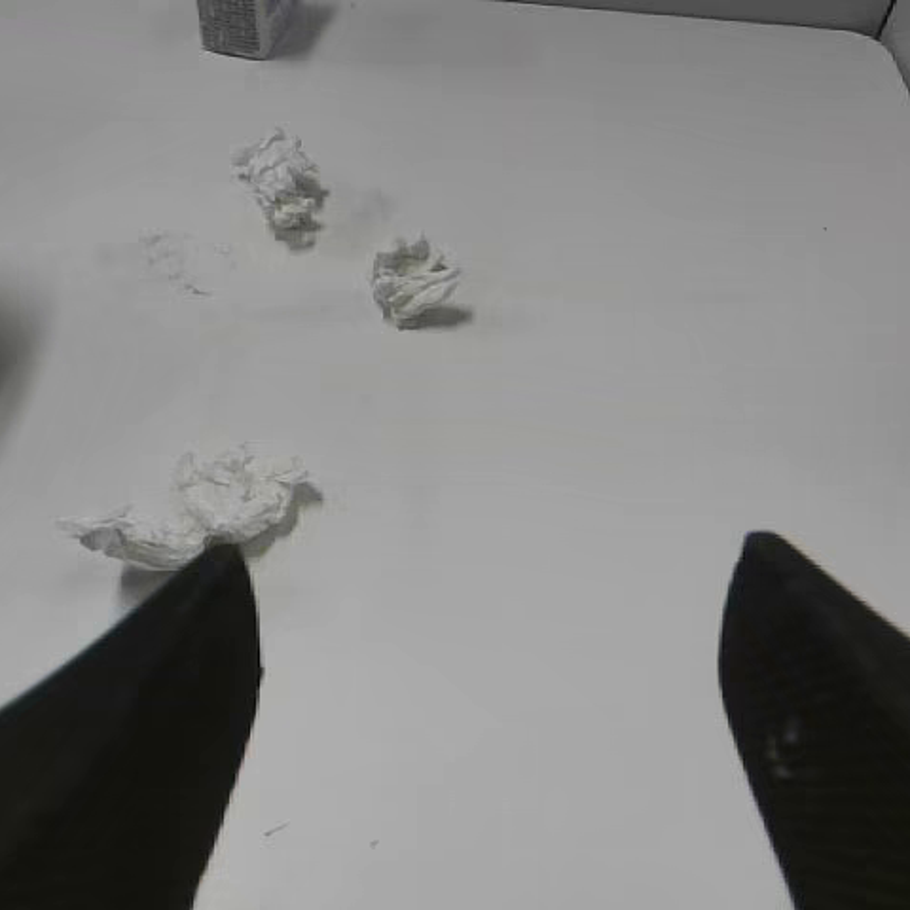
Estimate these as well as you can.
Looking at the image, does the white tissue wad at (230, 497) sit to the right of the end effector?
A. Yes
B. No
B. No

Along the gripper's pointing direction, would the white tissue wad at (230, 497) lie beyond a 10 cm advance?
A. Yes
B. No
A. Yes

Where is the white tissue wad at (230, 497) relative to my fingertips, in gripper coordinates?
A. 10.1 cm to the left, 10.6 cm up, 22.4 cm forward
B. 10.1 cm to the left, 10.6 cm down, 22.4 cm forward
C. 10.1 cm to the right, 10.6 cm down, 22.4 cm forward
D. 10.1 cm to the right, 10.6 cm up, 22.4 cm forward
B. 10.1 cm to the left, 10.6 cm down, 22.4 cm forward

